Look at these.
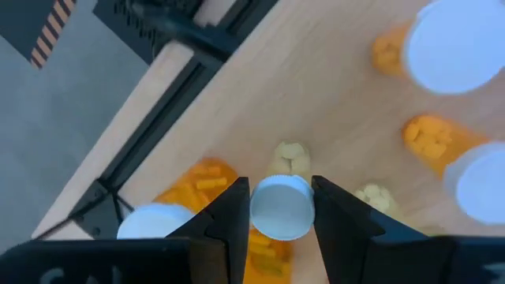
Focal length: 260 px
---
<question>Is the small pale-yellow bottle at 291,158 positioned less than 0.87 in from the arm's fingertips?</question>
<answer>no</answer>
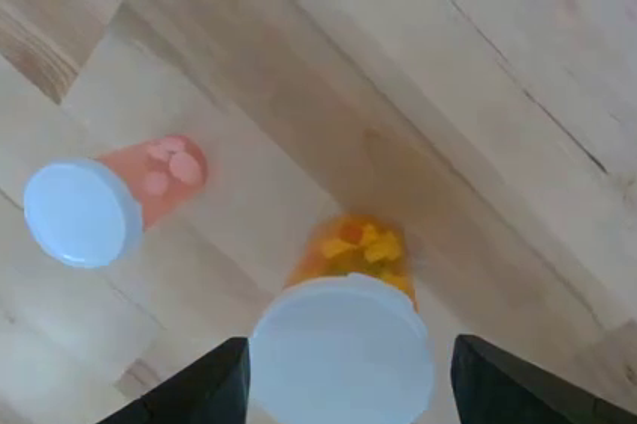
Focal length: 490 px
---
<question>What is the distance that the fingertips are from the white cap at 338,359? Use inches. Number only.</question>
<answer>0.2</answer>
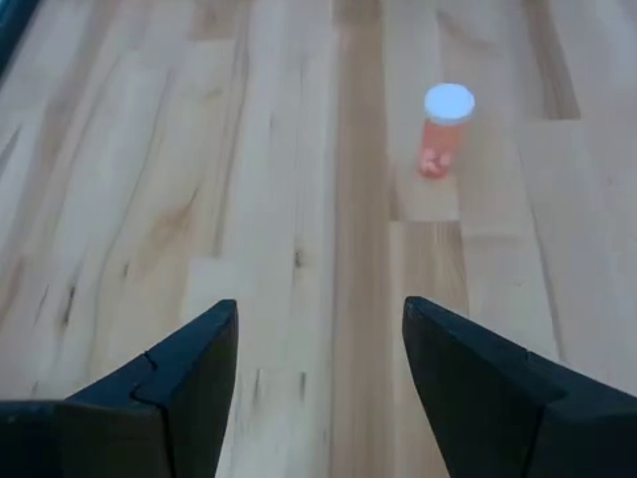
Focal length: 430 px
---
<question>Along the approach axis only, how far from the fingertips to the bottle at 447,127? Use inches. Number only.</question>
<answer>6.1</answer>
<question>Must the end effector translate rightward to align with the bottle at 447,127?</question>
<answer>yes</answer>
